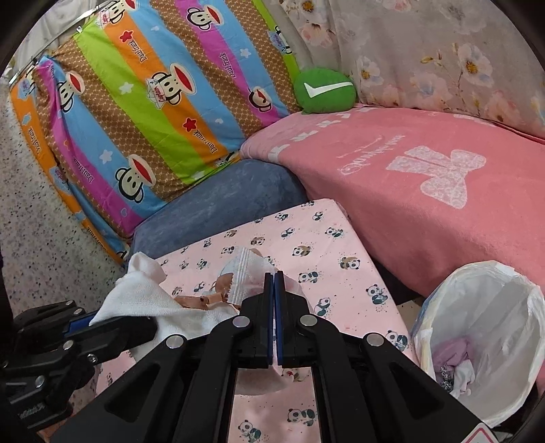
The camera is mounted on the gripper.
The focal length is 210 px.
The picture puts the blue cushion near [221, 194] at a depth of 797 mm.
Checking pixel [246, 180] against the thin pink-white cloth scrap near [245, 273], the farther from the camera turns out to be pixel [246, 180].
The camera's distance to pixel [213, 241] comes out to 543 mm.
